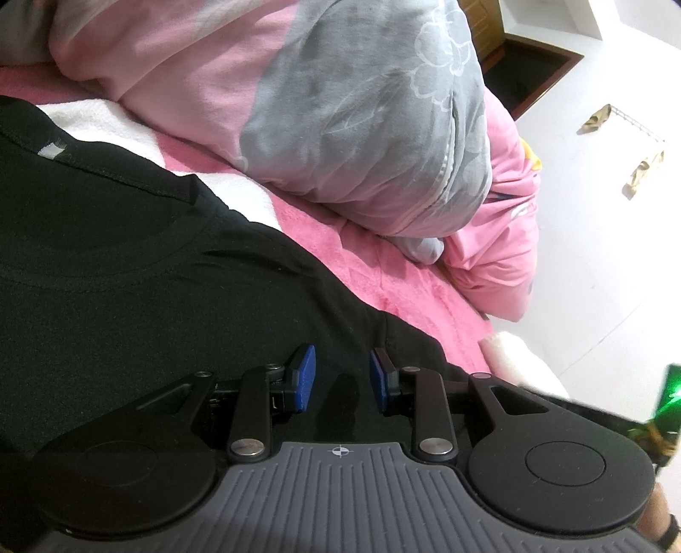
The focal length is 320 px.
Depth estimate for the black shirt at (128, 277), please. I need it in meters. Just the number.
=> 0.097
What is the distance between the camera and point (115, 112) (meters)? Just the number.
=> 0.133
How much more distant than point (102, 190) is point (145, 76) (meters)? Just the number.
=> 0.022
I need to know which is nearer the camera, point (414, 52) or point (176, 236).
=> point (176, 236)
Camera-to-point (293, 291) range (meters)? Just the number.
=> 0.169
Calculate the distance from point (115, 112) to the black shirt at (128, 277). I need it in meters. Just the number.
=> 0.118
